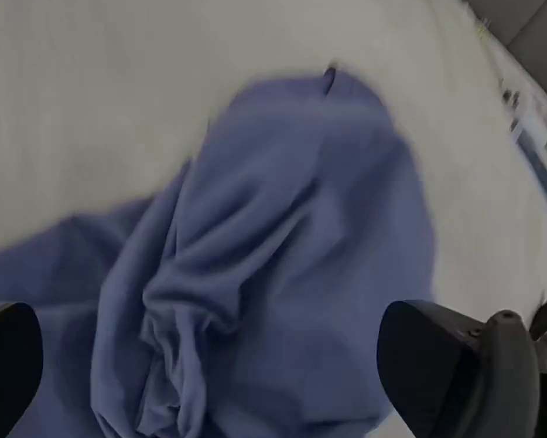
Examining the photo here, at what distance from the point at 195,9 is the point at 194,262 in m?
0.242

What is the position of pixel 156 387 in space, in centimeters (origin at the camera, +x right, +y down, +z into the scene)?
(-5.8, 9.4, 16.0)

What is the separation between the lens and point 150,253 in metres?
0.178

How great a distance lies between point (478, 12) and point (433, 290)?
590 millimetres

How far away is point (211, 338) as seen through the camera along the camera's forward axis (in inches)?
7.18

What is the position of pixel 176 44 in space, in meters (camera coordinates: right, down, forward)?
(-0.080, -0.147, 0.245)

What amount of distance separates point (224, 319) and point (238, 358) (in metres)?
0.025

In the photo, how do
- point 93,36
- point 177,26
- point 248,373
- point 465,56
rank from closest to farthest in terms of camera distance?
point 248,373 → point 93,36 → point 177,26 → point 465,56

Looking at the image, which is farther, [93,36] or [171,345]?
[93,36]

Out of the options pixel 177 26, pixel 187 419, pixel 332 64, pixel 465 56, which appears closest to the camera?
pixel 187 419

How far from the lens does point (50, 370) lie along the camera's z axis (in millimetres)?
140

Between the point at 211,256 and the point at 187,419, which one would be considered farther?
the point at 211,256

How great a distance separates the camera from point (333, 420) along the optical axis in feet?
0.592

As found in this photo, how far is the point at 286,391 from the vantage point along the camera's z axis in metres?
0.183

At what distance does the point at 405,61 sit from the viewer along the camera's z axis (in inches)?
14.73

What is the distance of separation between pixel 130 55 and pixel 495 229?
1.383 ft

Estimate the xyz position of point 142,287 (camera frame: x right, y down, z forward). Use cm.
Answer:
(-6.9, 4.0, 17.1)

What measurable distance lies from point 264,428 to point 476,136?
40.8 centimetres

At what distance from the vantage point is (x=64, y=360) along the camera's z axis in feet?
0.476

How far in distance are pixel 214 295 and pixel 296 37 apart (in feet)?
0.876

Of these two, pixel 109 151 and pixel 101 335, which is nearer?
pixel 101 335

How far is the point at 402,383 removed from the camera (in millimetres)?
84

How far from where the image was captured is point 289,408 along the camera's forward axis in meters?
0.180
